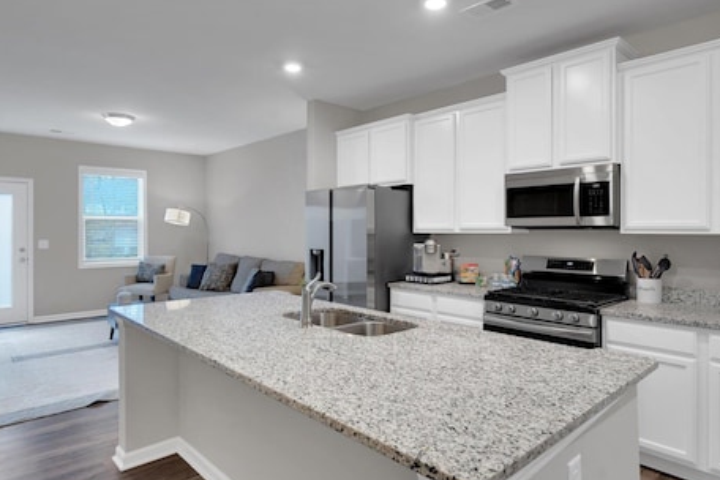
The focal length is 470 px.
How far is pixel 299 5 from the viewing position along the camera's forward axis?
8.48ft

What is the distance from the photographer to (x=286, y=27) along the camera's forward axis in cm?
287

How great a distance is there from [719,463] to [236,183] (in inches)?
246

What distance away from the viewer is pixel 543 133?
121 inches

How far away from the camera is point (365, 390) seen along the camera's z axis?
1.28m

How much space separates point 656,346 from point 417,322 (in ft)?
4.40

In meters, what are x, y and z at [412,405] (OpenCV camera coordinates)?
(0.13, 0.41, 1.17)

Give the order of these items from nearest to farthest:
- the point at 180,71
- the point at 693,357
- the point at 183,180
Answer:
the point at 693,357, the point at 180,71, the point at 183,180

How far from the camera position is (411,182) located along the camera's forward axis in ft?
13.3

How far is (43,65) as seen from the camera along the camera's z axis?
3.51m

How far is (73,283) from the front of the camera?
655 centimetres

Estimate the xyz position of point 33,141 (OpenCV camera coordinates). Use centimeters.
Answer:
(-436, -132, 617)

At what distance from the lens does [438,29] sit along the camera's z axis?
291 centimetres

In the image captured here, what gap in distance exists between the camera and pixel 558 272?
3.31 meters

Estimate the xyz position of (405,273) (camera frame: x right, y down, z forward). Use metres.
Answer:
(0.39, 0.29, 4.10)

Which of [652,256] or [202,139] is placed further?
[202,139]

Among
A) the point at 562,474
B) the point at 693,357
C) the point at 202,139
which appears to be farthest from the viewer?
the point at 202,139

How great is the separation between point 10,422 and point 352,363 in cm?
292

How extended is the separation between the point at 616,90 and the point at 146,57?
3160 millimetres

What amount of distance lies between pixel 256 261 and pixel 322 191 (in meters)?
2.19

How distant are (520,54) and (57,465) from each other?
12.6 feet

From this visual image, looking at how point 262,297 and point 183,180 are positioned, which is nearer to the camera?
point 262,297

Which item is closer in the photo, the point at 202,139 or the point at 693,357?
the point at 693,357
